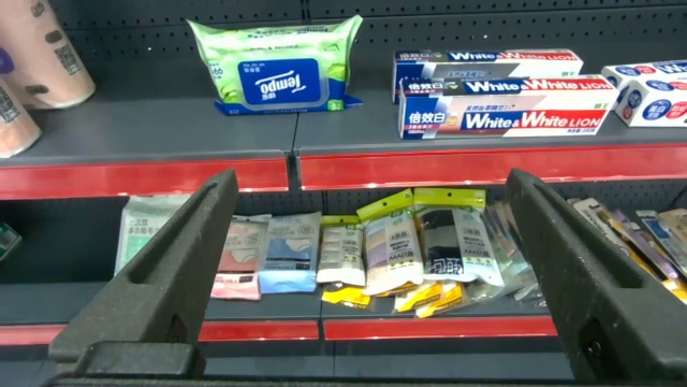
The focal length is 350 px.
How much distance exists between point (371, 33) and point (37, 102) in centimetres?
49.9

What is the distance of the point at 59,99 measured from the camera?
480mm

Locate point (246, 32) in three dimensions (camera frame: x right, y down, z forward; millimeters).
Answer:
(-112, -184, 402)

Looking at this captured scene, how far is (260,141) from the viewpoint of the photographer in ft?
1.342

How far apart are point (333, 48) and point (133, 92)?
0.322 m

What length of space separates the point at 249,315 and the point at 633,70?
2.362 ft

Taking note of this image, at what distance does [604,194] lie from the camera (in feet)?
2.784

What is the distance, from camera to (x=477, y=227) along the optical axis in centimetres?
71.2

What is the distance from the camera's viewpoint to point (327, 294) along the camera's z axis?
0.715m

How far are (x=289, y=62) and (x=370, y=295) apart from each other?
0.474 metres

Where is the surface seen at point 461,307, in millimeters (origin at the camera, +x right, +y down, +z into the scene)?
(222, 218, 667)

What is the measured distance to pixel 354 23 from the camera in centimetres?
38.9

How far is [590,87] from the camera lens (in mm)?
365

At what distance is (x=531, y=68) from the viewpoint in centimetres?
42.0

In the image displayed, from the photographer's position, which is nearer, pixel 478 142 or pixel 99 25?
pixel 478 142

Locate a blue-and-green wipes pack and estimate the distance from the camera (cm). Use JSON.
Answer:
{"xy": [273, 59], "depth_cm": 40.0}

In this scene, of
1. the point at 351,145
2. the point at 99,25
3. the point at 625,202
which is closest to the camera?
the point at 351,145
